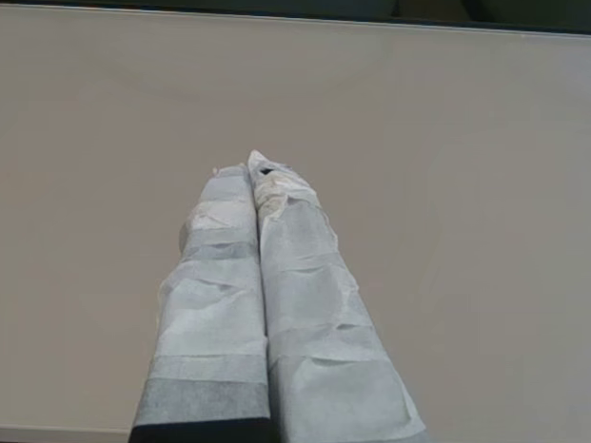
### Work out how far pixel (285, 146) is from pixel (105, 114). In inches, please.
About 3.8 in apart.

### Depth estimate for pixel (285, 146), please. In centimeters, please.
That's 32.1 cm.

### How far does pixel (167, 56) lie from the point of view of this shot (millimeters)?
Somewhere near 352 mm.

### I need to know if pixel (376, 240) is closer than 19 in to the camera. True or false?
True.

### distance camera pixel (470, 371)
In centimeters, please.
Somewhere near 26.0 cm.

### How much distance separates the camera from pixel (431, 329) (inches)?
Its depth is about 10.6 in.

